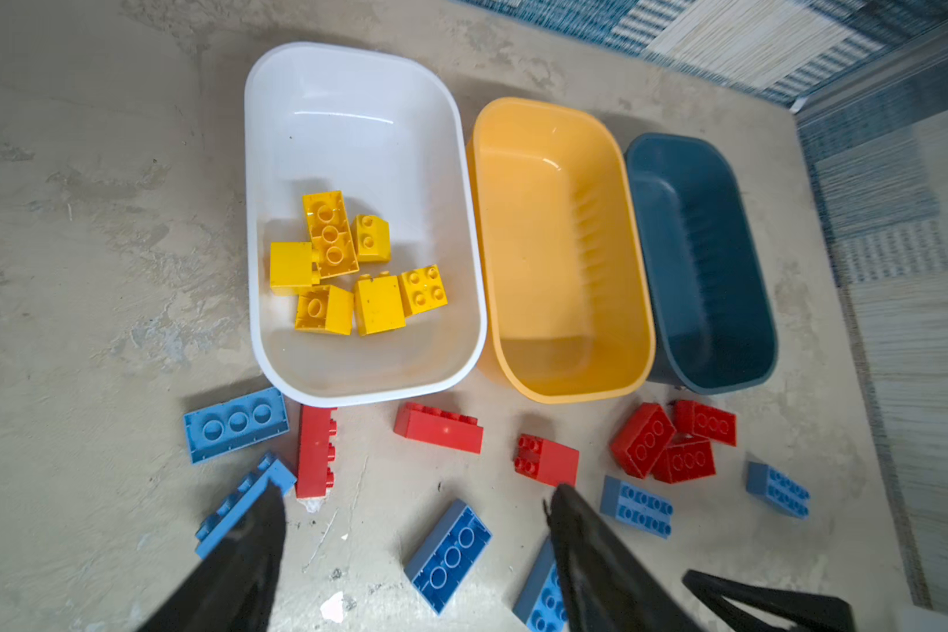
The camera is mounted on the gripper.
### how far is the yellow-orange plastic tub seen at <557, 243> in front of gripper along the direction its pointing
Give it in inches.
12.1 inches in the pointing direction.

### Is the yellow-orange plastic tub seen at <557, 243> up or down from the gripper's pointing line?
To aim directly at the yellow-orange plastic tub seen at <557, 243>, the end effector must shift, in its own frame, down.

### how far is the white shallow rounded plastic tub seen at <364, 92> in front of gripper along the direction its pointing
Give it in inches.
12.2 inches in the pointing direction.

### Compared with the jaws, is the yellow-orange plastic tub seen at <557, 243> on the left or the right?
Looks like right.

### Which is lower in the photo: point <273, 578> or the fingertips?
Point <273, 578> is lower in the photo.

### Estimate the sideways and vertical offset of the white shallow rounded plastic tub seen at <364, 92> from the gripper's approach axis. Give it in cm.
The sideways and vertical offset from the gripper's axis to the white shallow rounded plastic tub seen at <364, 92> is 5.0 centimetres to the left and 7.2 centimetres up.

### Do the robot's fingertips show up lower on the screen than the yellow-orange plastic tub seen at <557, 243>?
Yes.

